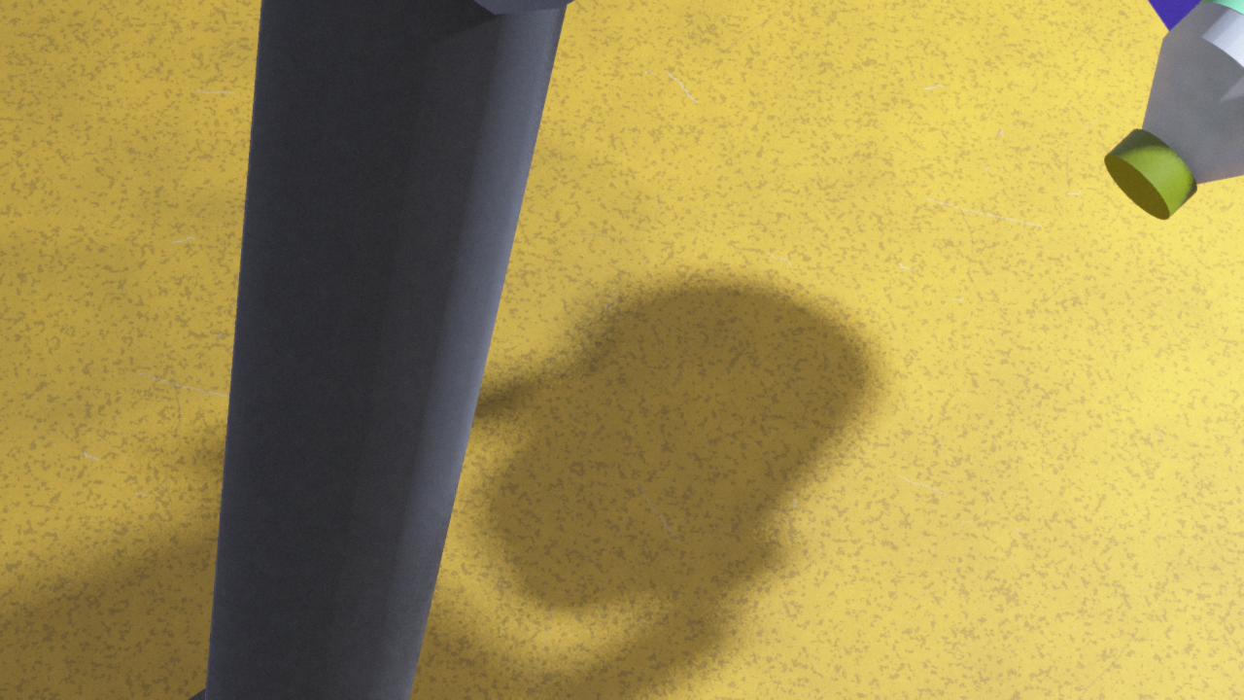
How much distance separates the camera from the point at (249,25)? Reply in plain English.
Looking through the camera, the point at (249,25) is about 0.954 m away.
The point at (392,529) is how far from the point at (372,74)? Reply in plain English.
Taking depth into account, the point at (372,74) and the point at (392,529) are 0.125 m apart.
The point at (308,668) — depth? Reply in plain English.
The point at (308,668) has a depth from the camera of 0.454 m.
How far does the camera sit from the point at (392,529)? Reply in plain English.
In camera coordinates, the point at (392,529) has a depth of 0.418 m.
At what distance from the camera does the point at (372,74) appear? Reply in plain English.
In camera coordinates, the point at (372,74) has a depth of 0.321 m.
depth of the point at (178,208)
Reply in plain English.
The point at (178,208) lies at roughly 0.887 m from the camera.
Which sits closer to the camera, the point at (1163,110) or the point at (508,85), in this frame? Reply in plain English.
Between the point at (1163,110) and the point at (508,85), the one closer to the camera is the point at (508,85).
